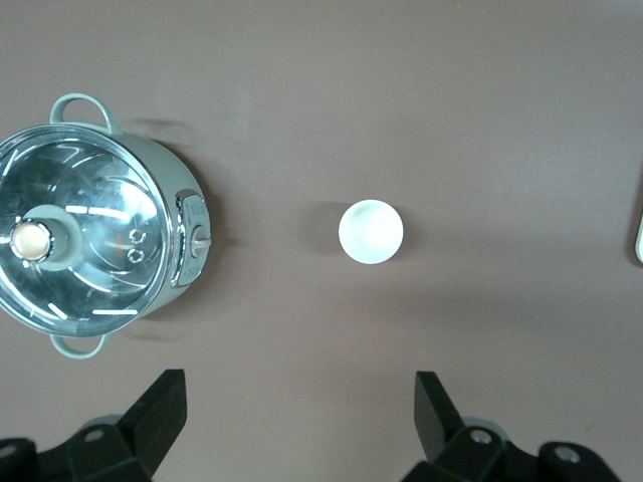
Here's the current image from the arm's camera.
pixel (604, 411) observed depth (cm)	57
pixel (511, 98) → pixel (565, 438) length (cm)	50
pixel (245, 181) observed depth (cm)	55
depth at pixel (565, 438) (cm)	58
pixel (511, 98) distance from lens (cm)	52
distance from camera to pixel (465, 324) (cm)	56
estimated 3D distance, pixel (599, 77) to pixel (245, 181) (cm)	49
